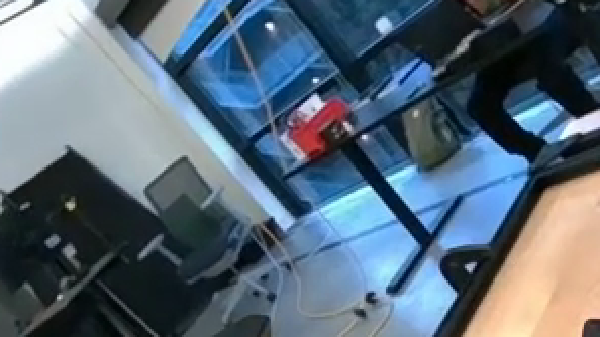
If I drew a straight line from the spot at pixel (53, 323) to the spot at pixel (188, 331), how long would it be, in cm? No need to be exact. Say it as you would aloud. One hundred thirty centimetres
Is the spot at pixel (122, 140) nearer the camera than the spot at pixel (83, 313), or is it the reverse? The spot at pixel (83, 313)
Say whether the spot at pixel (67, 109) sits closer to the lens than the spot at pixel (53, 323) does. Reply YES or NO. NO
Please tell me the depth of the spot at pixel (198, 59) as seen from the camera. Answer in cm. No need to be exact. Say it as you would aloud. Five hundred centimetres
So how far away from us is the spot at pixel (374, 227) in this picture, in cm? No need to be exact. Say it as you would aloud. Four hundred twenty-six centimetres
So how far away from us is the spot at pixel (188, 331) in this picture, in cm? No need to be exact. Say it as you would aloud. Four hundred sixty-three centimetres
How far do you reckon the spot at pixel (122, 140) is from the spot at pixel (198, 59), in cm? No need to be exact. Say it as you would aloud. Eighty-one centimetres
